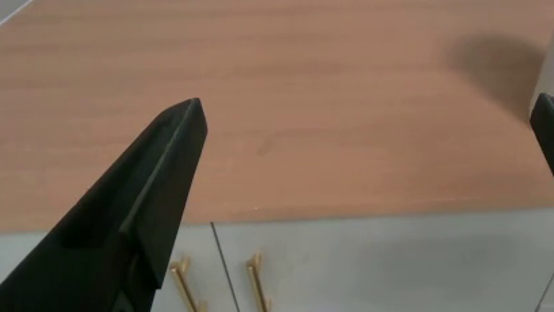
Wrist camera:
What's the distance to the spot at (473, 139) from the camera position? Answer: Looks like 47.4 centimetres.
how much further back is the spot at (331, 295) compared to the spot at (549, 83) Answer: Something like 12.2 centimetres.
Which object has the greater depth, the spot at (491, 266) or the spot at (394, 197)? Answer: The spot at (491, 266) sits farther back.
